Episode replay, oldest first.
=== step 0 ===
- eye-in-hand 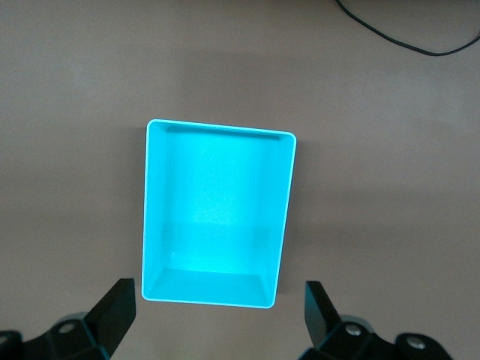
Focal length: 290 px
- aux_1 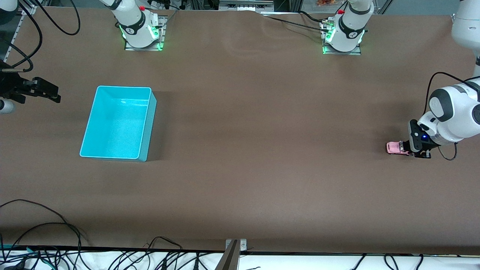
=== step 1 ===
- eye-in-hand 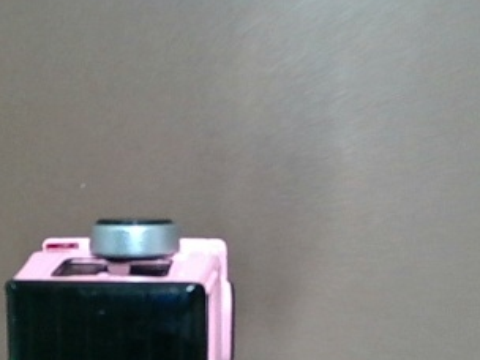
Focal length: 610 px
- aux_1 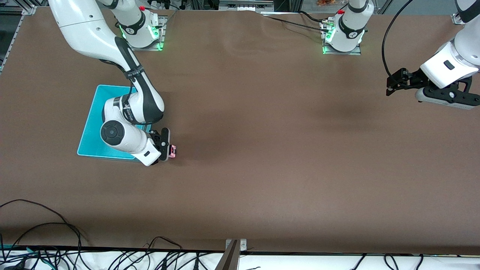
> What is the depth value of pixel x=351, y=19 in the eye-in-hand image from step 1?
Approximately 18.5 cm
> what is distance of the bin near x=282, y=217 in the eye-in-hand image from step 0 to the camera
Approximately 49.0 cm
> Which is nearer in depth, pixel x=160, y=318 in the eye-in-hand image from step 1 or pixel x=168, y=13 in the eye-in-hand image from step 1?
Pixel x=160, y=318 in the eye-in-hand image from step 1
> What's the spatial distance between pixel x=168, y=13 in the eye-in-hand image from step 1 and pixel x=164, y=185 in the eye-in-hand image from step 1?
Approximately 5.0 cm
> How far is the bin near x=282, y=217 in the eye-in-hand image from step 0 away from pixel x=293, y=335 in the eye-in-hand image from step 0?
Approximately 33.0 cm
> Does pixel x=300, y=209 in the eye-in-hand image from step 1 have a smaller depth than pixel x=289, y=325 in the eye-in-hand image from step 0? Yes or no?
Yes
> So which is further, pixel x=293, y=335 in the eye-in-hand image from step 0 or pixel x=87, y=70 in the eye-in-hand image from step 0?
Pixel x=293, y=335 in the eye-in-hand image from step 0
